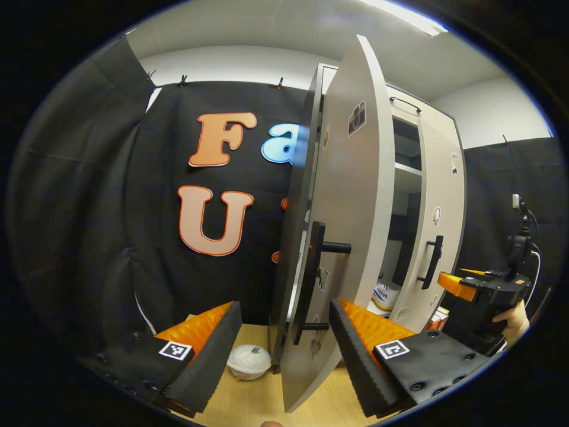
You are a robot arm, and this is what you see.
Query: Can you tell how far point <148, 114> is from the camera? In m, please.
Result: 0.661m or so.
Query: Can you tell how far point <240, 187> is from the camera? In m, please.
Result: 0.796m or so.
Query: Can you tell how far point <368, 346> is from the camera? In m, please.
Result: 0.071m or so.
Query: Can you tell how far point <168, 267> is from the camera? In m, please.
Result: 0.762m or so.
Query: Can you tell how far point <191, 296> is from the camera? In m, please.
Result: 0.792m or so.
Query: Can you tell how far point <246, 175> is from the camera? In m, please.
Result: 0.795m or so.
